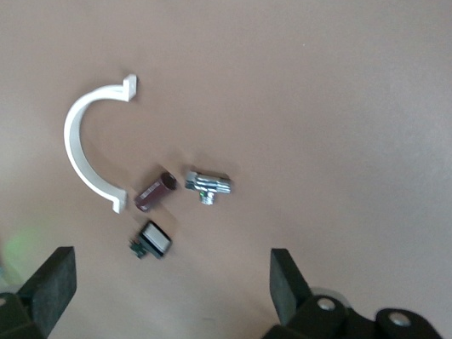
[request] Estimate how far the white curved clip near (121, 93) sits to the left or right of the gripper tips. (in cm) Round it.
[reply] 8 left
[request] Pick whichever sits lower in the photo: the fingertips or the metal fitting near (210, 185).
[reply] The fingertips
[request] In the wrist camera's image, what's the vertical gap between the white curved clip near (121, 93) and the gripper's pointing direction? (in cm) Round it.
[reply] 10 up
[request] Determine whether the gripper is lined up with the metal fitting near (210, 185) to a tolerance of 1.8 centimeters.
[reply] No
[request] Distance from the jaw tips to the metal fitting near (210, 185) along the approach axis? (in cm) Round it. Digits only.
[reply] 26
